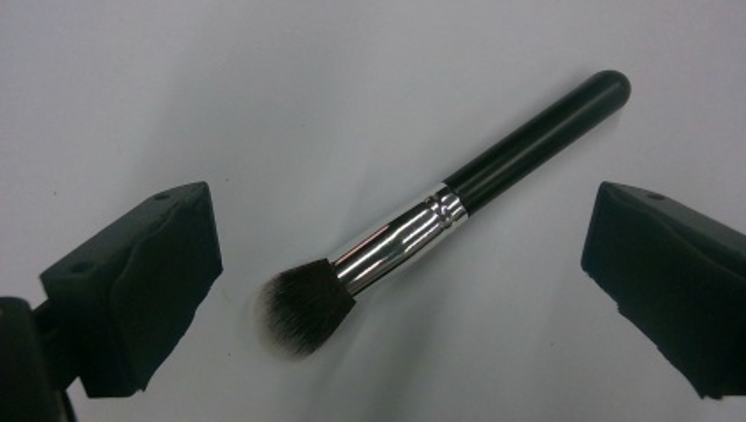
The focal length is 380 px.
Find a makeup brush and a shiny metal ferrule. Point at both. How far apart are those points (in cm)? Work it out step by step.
Makeup brush: pixel (307, 303), depth ≈ 13.1 cm
Shiny metal ferrule: pixel (396, 241), depth ≈ 13.5 cm
Gap across the image ≈ 3.7 cm
Depth gap = 13.5 - 13.1 = 0.4 cm
Total distance = √(gap across the image² + depth gap²) = √(3.7² + 0.4²) = 3.7 cm
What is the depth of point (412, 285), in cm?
15.1
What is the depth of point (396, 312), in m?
0.151
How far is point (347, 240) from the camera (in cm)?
15.3
